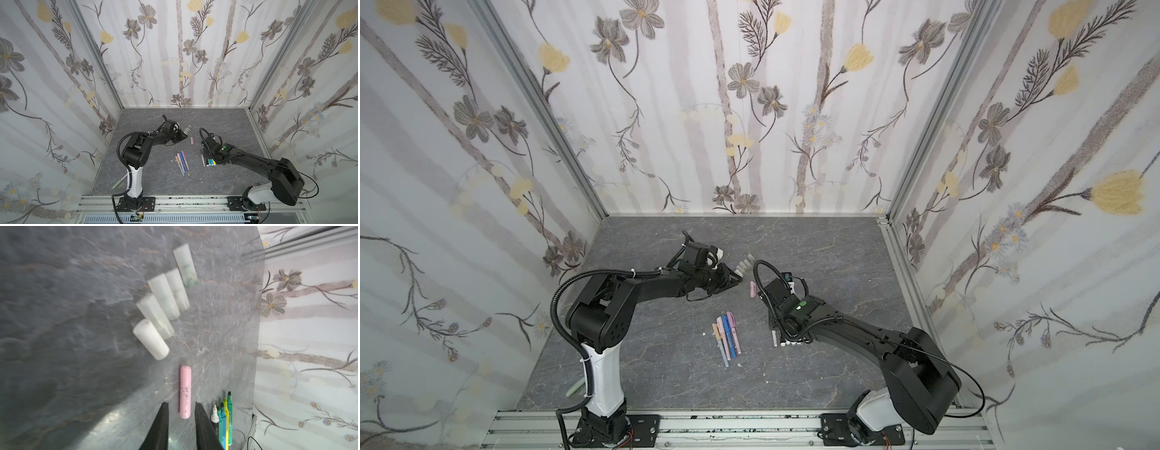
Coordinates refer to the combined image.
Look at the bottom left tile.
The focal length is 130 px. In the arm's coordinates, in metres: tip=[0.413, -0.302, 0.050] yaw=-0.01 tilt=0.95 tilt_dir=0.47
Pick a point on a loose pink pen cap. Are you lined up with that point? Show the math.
Loose pink pen cap: at (185, 392)
Going straight down, the gripper lands at: (151, 392)
Error right in the picture: about 0.043 m
Error up in the picture: about -0.015 m
Picture right, in the arm's axes = (cos(yaw), sin(yaw)) = (cos(-0.01), sin(-0.01)) = (1.000, -0.010)
Picture up, in the arm's axes = (-sin(yaw), cos(yaw)) = (0.010, 1.000)
Move = error right * picture right + error up * picture up = 0.043 * (1.000, -0.010) + (-0.015) * (0.010, 1.000) = (0.043, -0.015) m
Goal = tip + move = (0.413, -0.302) + (0.043, -0.015) = (0.456, -0.317) m
Distance to move = sqrt(0.043^2 + (-0.015)^2) = 0.046 m
Lined up (within 0.02 m)? 0.046 >= 0.02, so no
